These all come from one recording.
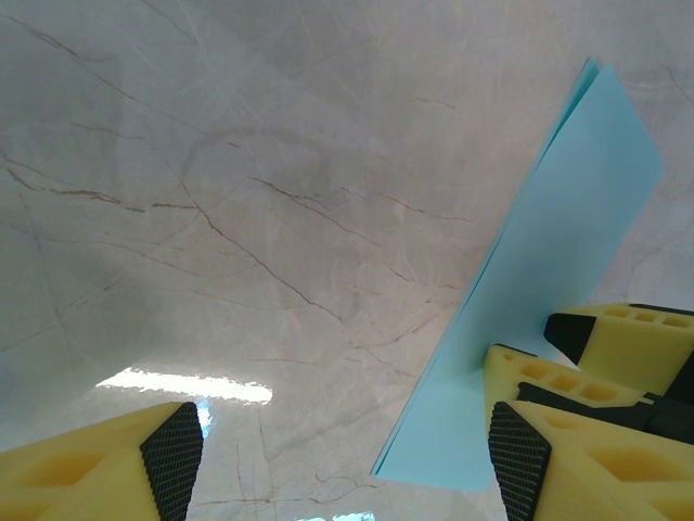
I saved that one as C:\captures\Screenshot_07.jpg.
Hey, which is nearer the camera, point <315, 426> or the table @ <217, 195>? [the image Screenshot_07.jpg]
table @ <217, 195>
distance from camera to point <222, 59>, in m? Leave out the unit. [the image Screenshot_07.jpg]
0.096
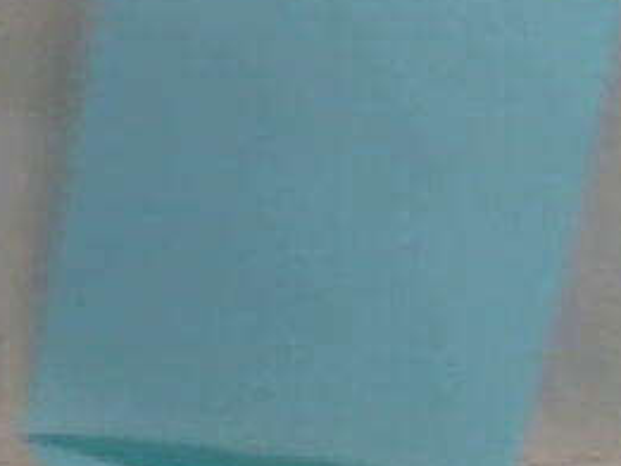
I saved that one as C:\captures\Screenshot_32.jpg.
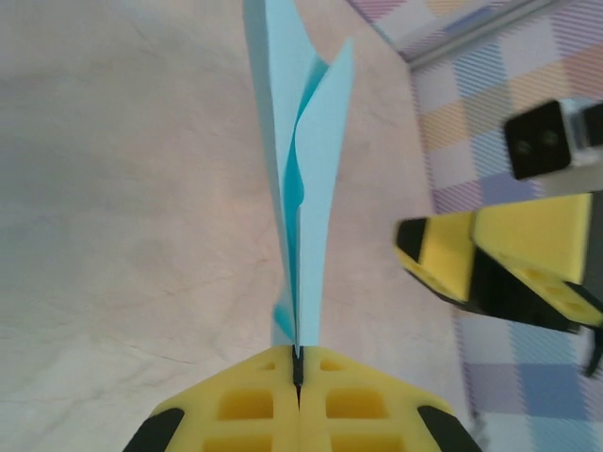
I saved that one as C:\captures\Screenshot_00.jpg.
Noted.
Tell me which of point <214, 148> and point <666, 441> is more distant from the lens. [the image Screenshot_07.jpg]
point <214, 148>
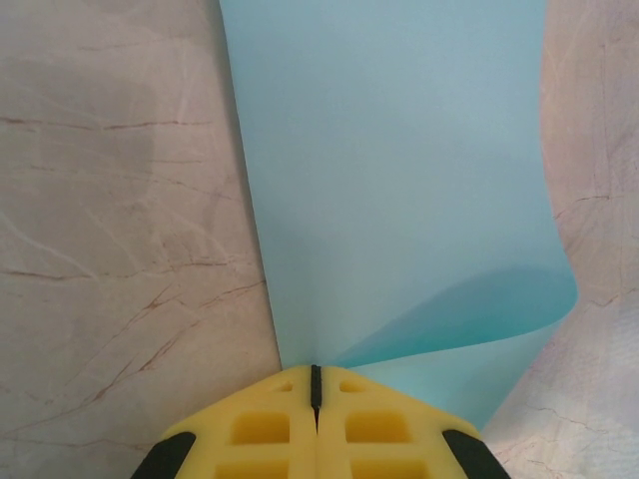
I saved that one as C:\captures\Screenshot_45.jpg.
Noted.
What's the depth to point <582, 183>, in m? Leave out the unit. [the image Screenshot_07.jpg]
0.194
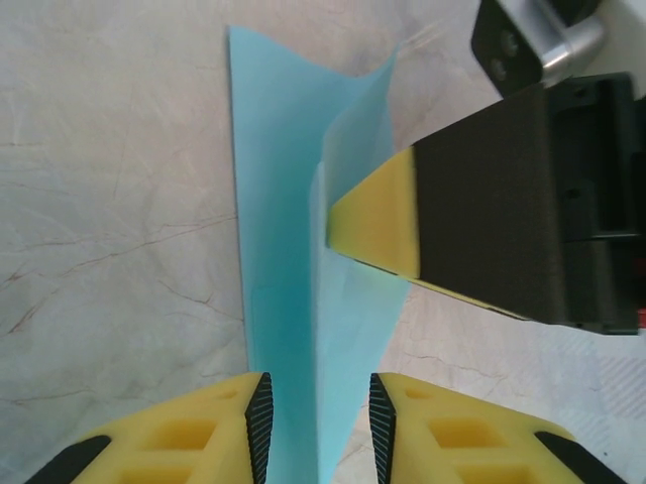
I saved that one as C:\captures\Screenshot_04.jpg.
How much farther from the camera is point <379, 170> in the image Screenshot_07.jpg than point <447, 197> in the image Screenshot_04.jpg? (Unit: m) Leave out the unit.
0.025
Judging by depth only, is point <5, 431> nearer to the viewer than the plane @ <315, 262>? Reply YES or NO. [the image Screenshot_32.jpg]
YES
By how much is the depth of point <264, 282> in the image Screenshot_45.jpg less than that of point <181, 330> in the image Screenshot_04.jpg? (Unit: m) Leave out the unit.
0.036
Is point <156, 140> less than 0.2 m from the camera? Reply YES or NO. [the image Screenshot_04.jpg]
YES
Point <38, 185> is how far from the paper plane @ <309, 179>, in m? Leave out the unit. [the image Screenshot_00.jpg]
0.177
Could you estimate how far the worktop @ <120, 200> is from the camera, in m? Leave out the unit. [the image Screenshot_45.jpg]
0.065
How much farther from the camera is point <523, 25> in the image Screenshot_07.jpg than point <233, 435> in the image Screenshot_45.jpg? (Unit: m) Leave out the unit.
0.077
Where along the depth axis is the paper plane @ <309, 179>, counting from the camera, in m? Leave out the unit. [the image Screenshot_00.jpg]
0.100
